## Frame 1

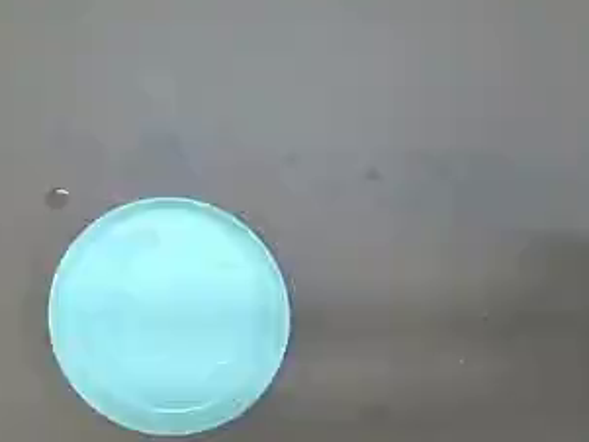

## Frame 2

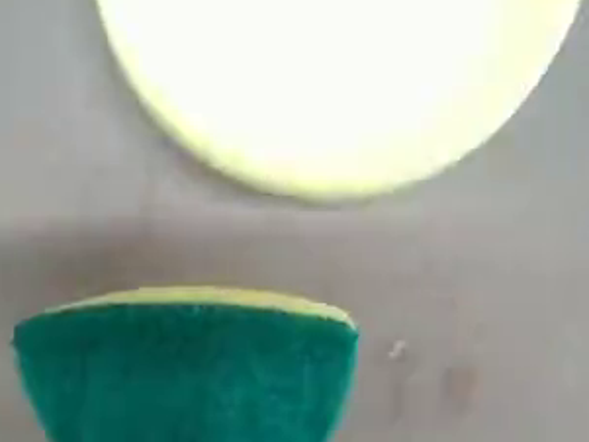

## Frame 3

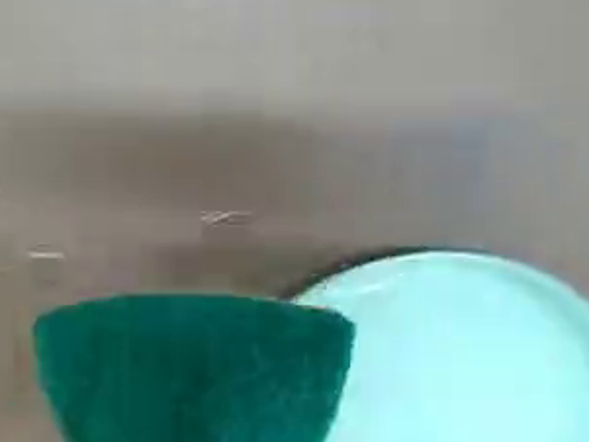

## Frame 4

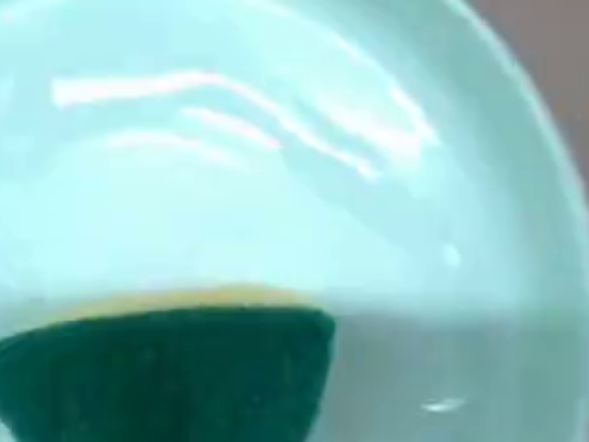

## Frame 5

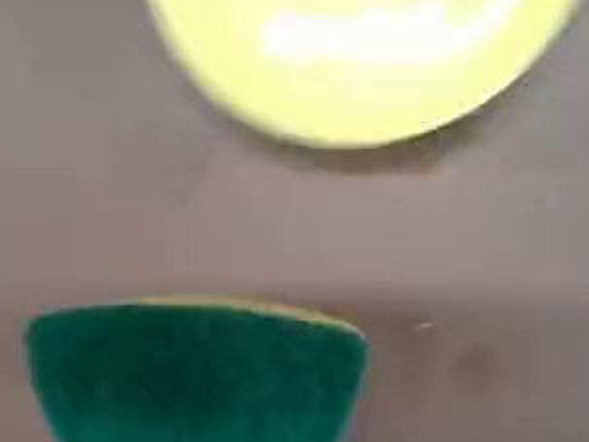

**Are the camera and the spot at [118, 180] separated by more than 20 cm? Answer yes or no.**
Yes

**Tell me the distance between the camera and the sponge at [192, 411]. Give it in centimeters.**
The distance from the camera to the sponge at [192, 411] is 12.6 cm.

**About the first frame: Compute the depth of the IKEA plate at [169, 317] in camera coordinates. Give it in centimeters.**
From where the picture was taken, the IKEA plate at [169, 317] is about 58.2 cm away.

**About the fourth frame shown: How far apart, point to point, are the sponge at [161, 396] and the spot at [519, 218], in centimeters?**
The 3D distance between the sponge at [161, 396] and the spot at [519, 218] comes to 7.9 cm.

